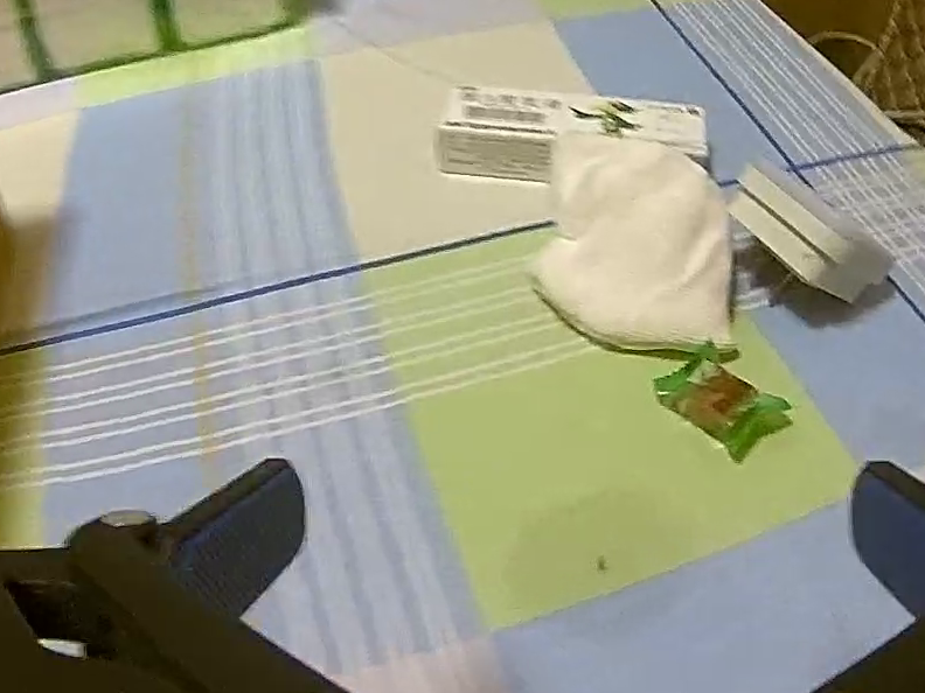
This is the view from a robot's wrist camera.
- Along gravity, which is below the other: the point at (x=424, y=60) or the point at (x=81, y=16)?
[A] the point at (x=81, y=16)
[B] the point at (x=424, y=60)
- B
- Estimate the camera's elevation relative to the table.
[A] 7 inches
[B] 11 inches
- B
